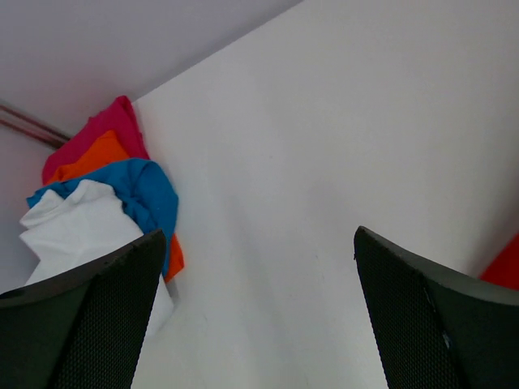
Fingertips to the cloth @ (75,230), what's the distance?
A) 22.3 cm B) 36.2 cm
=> B) 36.2 cm
